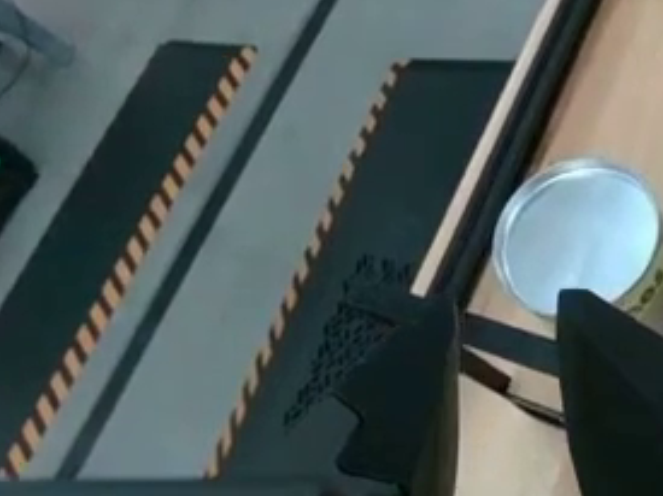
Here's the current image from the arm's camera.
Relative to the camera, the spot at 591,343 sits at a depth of 3.3in.
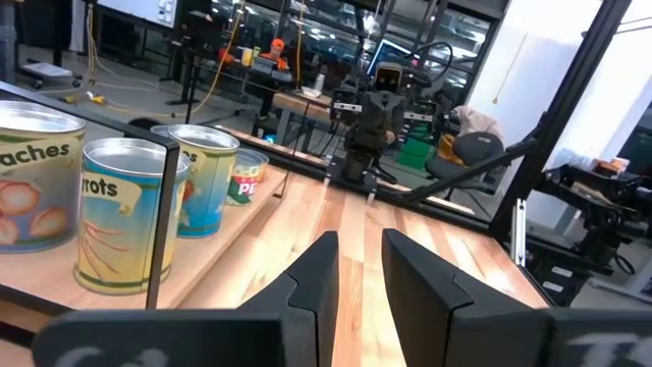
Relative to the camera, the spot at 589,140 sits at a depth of 140.0in.
